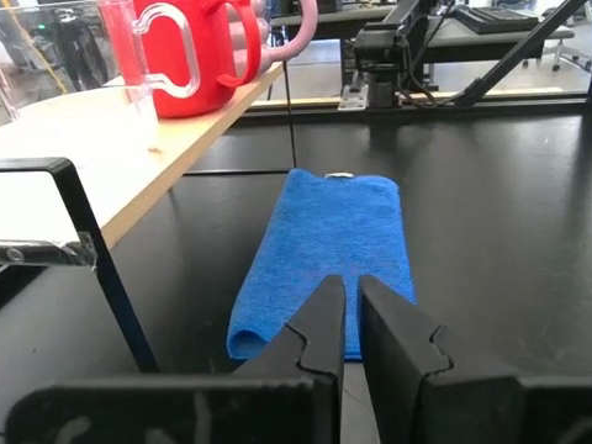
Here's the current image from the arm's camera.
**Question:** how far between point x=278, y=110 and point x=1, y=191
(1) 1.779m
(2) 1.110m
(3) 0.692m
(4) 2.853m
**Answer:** 3

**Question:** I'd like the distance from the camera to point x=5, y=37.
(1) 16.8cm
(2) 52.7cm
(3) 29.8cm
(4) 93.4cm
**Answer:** 1

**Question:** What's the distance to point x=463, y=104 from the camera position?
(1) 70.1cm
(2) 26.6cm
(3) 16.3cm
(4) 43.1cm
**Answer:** 1

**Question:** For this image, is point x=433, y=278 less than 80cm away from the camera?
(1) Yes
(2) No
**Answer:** 1

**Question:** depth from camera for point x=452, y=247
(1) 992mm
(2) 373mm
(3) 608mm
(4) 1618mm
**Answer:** 2

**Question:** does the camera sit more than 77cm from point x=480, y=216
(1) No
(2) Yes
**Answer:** 1

